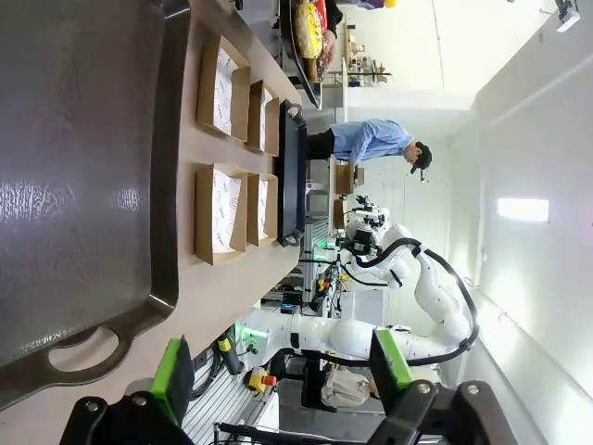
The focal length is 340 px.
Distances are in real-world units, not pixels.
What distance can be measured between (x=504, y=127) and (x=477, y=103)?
93.4 centimetres

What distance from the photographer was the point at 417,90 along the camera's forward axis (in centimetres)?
407.2

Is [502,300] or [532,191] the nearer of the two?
[532,191]

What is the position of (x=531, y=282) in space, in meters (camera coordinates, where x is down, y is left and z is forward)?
(0.476, -2.038, 2.375)

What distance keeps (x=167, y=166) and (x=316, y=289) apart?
7.829 feet

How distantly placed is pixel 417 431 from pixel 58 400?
284 mm

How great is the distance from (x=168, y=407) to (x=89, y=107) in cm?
26.5

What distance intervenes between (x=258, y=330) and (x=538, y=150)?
2780 mm

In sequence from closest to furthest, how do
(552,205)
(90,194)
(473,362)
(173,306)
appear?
(90,194) < (173,306) < (552,205) < (473,362)

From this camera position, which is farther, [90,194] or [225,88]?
[225,88]

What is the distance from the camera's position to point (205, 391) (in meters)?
0.765

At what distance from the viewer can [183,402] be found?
0.105 m

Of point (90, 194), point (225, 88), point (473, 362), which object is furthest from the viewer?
point (473, 362)

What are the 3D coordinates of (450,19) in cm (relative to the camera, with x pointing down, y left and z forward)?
(-287.7, -214.0, 365.4)

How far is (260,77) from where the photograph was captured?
697 mm

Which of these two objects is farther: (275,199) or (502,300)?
(502,300)

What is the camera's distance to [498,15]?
3332 millimetres

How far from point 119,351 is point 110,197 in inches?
5.66

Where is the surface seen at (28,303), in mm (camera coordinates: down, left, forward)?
(57, 201, 189)

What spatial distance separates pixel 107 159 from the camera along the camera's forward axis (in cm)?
27.8

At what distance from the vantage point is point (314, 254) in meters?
2.515

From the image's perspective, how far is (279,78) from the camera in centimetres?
84.5

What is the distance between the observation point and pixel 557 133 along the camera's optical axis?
2018 millimetres
